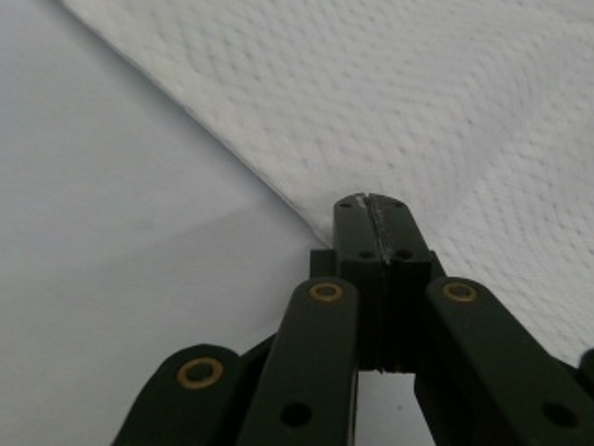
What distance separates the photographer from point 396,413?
0.10 meters

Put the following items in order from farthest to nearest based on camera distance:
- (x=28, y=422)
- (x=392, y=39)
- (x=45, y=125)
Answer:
(x=392, y=39) → (x=45, y=125) → (x=28, y=422)

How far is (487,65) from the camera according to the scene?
14.9cm

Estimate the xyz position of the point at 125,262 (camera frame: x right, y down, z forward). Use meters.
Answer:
(-0.043, 0.010, 0.104)

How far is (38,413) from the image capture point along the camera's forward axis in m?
0.09

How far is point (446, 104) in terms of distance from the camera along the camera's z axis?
14.0 centimetres

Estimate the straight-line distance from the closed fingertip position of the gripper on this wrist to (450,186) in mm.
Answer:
45

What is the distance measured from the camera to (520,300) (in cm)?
11.8

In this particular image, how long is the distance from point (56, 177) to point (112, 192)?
0.046 ft

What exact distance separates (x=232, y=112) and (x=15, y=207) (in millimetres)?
61

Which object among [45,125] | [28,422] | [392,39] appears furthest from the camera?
[392,39]

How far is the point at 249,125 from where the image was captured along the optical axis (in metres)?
0.12

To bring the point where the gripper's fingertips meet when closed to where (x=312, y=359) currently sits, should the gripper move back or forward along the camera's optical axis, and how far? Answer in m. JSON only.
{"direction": "back", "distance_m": 0.055}

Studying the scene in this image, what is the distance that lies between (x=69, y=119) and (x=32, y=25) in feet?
0.10

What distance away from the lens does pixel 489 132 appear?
0.14m

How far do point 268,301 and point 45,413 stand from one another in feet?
0.18

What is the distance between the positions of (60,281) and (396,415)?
0.293 ft

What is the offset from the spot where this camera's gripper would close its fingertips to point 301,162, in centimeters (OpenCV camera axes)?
(-1.7, -2.5, 0.3)

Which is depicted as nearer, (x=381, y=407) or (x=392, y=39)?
(x=381, y=407)

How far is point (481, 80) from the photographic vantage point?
0.15 meters

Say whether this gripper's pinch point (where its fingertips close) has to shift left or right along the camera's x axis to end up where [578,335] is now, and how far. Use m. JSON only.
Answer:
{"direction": "right", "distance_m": 0.071}

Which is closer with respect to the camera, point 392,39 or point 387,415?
point 387,415

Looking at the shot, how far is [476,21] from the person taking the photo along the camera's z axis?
15.8 cm

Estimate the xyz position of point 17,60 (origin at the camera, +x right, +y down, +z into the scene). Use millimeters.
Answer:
(-75, -44, 113)

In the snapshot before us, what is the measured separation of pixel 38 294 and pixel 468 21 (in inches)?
6.81

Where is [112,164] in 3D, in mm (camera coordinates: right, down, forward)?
(-48, -15, 109)

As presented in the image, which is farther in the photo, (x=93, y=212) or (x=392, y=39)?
(x=392, y=39)
